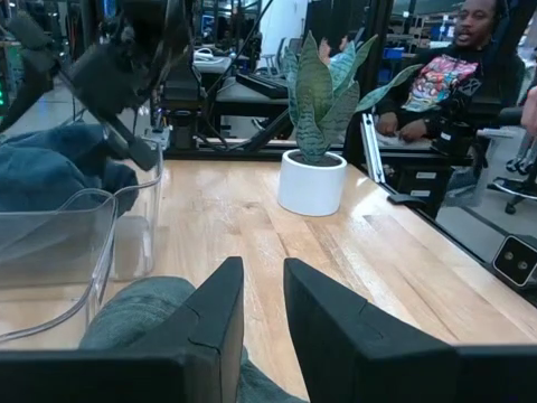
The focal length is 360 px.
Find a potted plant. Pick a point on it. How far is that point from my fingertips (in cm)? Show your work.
Where the fingertips would meet: at (259, 268), depth ≈ 11.0 cm
Potted plant: at (323, 87), depth ≈ 47.0 cm
Ahead = object depth - fingertip depth = 47.0 - 11.0 = 36.0 cm
Right of the fingertips ≈ 11.8 cm
Down from the fingertips ≈ -17.1 cm
Straight-line distance = √(ahead² + right² + down²) = √(36.0² + 11.8² + (-17.1)²) = 41.6 cm
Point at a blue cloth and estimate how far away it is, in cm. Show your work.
Position in the image: (41, 168)
Opposite edges: (14, 138), (36, 261)
Size in pixels = √((36 - 14)² + (261 - 138)²) = 125 px
Actual size ≈ 12.2 cm
Depth = focal length · actual size / size in pixels = 360 · 12.2 / 125 = 35.1 cm
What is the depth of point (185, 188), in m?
0.62
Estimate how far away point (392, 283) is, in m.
0.40
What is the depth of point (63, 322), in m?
0.31
